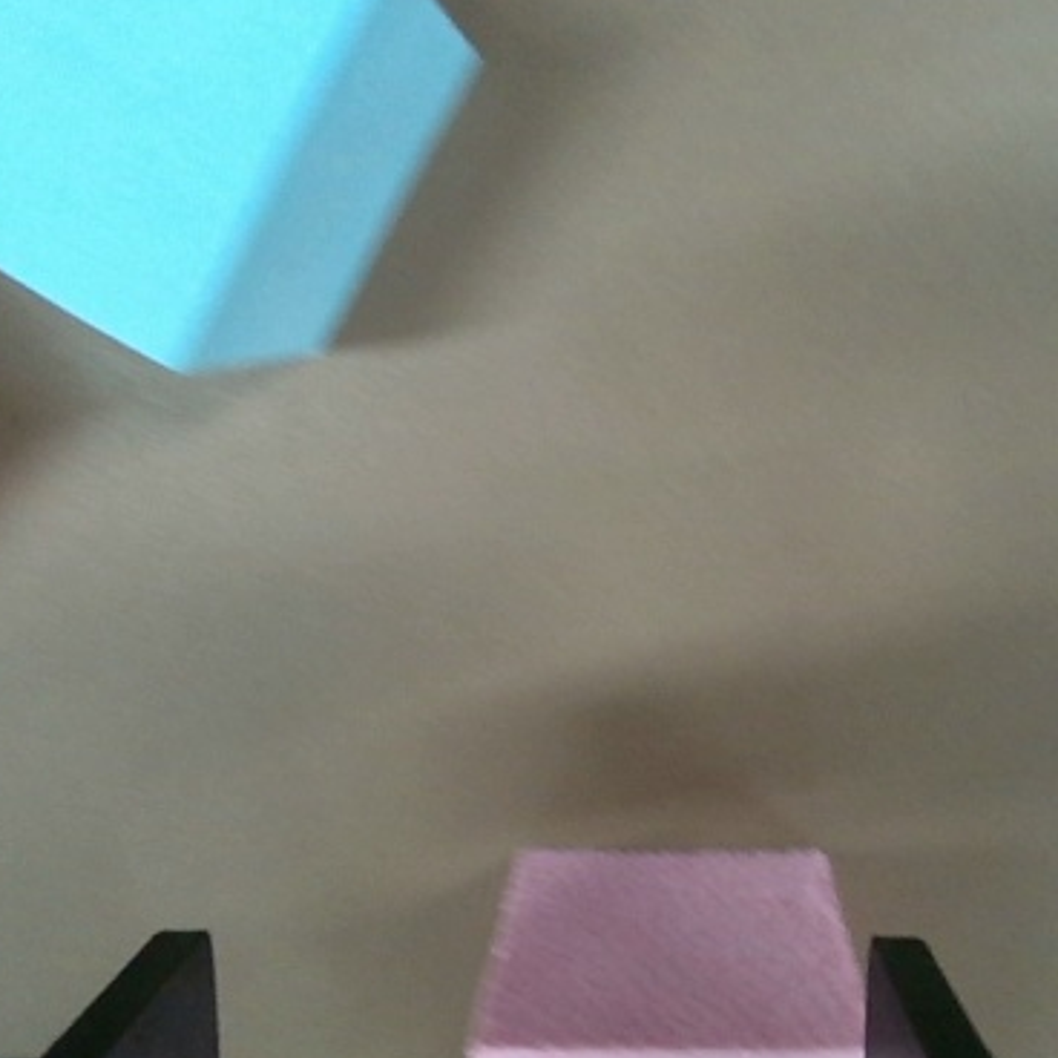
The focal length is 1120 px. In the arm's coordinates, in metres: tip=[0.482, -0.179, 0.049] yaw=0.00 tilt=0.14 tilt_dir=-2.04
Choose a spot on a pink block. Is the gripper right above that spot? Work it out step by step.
Pink block: at (668, 1019)
Going straight down, the gripper lands at: (556, 925)
Gap right in the image ~ 0.019 m
Gap up in the image ~ -0.004 m
Image right, in the arm's axes = (cos(yaw), sin(yaw)) = (cos(0.00), sin(0.00)) = (1.000, 0.000)
Image up, in the arm's axes = (-sin(yaw), cos(yaw)) = (0.000, 1.000)
Move = gap right * image right + gap up * image up = 0.019 * (1.000, 0.000) + (-0.004) * (0.000, 1.000) = (0.019, -0.004) m
Target = tip + move = (0.482, -0.179) + (0.019, -0.004) = (0.501, -0.183) m
Distance to move = sqrt(0.019**2 + (-0.004)**2) = 0.019 m
Lined up (within 0.02 m)? 0.019 < 0.02, so yes
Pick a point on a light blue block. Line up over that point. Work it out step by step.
Light blue block: at (171, 93)
Going straight down, the gripper lands at: (556, 925)
Gap right in the image ~ -0.039 m
Gap up in the image ~ 0.126 m
Image right, in the arm's axes = (cos(yaw), sin(yaw)) = (cos(0.00), sin(0.00)) = (1.000, 0.000)
Image up, in the arm's axes = (-sin(yaw), cos(yaw)) = (0.000, 1.000)
Move = gap right * image right + gap up * image up = -0.039 * (1.000, 0.000) + 0.126 * (0.000, 1.000) = (-0.039, 0.126) m
Target = tip + move = (0.482, -0.179) + (-0.039, 0.126) = (0.443, -0.053) m
Distance to move = sqrt((-0.039)**2 + 0.126**2) = 0.132 m
Lined up already (within 0.02 m)? 0.132 >= 0.02, so no
